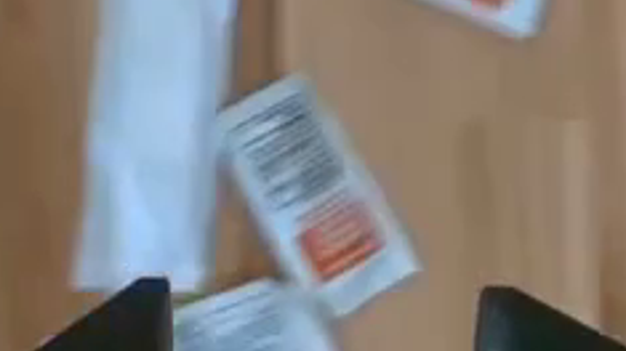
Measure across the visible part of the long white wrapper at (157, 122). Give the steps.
True size ≈ 3.2 cm
Endpoints: (88, 116), (213, 128)
Size in the image = sqrt((213 - 88)^2 + (128 - 116)^2) = 126 px
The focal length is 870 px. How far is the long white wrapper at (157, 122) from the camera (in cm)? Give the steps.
Distance = focal length * true size / size in the image = 870 * 3.2 / 126 = 22.1 cm
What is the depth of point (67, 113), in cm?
22.2
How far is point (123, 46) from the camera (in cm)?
22.5
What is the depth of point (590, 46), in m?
0.247
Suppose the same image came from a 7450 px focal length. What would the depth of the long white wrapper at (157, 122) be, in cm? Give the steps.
Distance = focal length * true size / size in the image = 7450 * 3.2 / 126 = 189.2 cm
